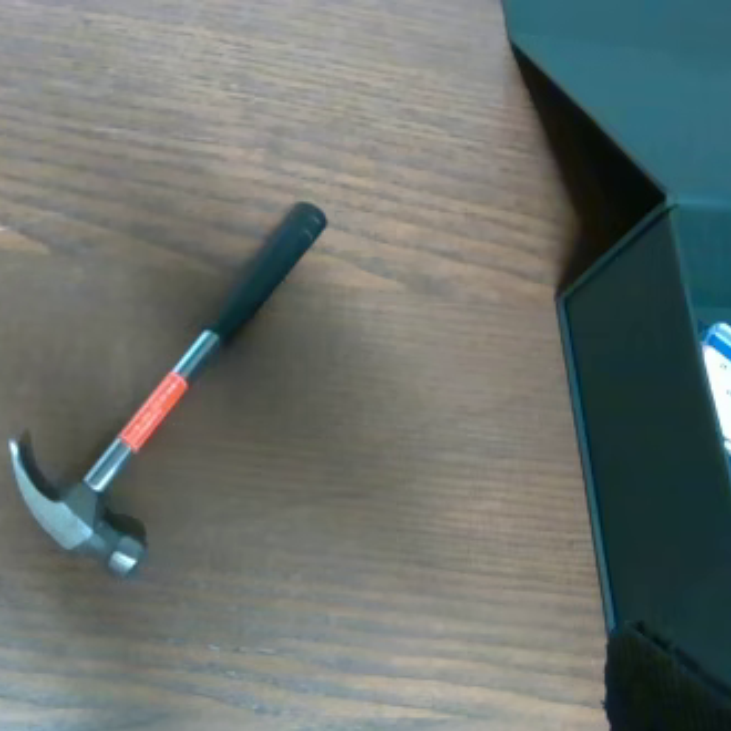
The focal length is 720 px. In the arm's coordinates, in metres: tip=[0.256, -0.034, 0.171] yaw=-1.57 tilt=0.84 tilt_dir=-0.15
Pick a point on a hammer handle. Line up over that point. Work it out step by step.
Hammer handle: at (295, 233)
Spot straight below the gripper: (175, 669)
Error right in the image ≈ 0.045 m
Error up in the image ≈ 0.185 m
Image right, in the arm's axes = (cos(yaw), sin(yaw)) = (cos(-1.57), sin(-1.57)) = (0.001, -1.000)
Image up, in the arm's axes = (-sin(yaw), cos(yaw)) = (1.000, 0.001)
Move = error right × image right + error up × image up = 0.045 × (0.001, -1.000) + 0.185 × (1.000, 0.001) = (0.185, -0.045) m
New position = tip + move = (0.256, -0.034) + (0.185, -0.045) = (0.441, -0.079) m
Length of the move = √(0.185² + (-0.045)²) = 0.190 m
Already lined up (within 0.02 m)? 0.190 ≥ 0.02, so no
